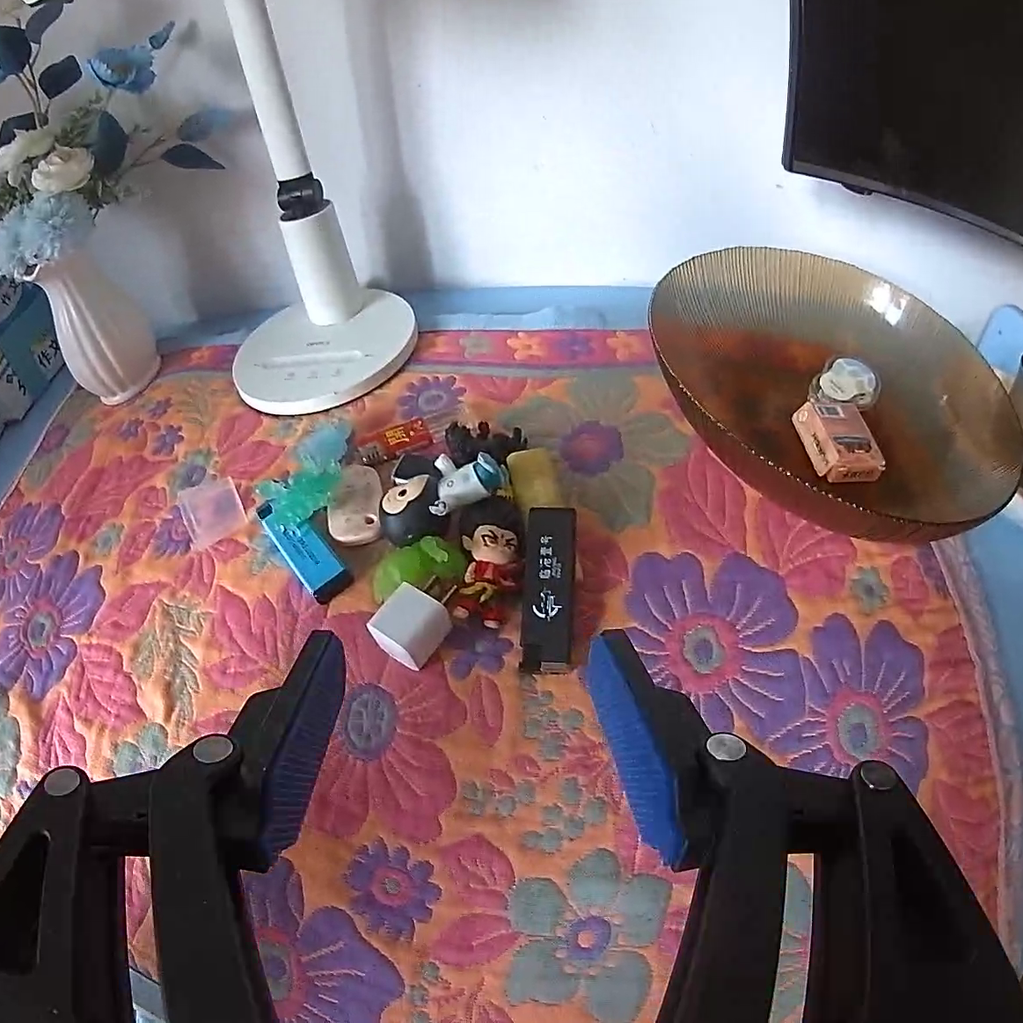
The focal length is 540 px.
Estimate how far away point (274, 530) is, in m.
0.30
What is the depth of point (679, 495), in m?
0.29
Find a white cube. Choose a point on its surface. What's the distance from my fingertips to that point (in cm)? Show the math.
Where the fingertips would meet: pixel (467, 652), depth: about 12.9 cm
White cube: pixel (409, 624), depth: about 23.9 cm
Forward = object depth - fingertip depth = 23.9 - 12.9 = 11.0 cm
Right of the fingertips: about -2.5 cm
Down from the fingertips: about 1.8 cm
Straight-line distance = sqrt(forward^2 + right^2 + down^2) = sqrt(11.0^2 + (-2.5)^2 + 1.8^2) = 11.4 cm
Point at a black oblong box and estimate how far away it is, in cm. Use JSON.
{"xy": [550, 584], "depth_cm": 25.0}
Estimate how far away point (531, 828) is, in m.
0.20
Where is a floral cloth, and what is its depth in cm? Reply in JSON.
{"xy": [721, 610], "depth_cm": 24.6}
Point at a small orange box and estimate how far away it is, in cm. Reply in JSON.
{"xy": [840, 443], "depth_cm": 27.6}
